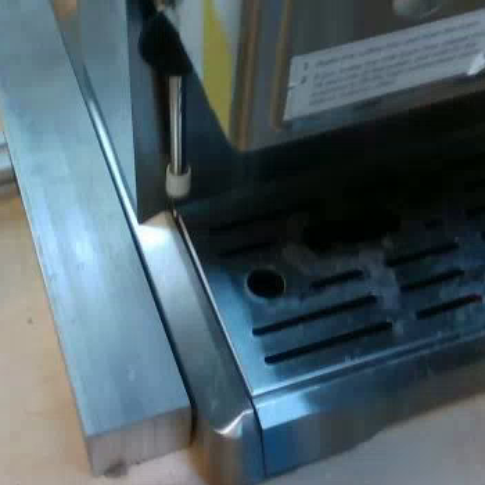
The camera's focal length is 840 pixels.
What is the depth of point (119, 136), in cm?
44.3
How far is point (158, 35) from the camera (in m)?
0.344
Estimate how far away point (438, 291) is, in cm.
42.0
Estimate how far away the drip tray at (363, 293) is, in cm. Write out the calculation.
True size ≈ 12.6 cm
Edges: (396, 165), (461, 394)
Size in pixels = √((461 − 396)² + (394 − 165)²) = 238 px
Distance from the camera = focal length × true size / size in pixels = 840 × 12.6 / 238 = 44.5 cm
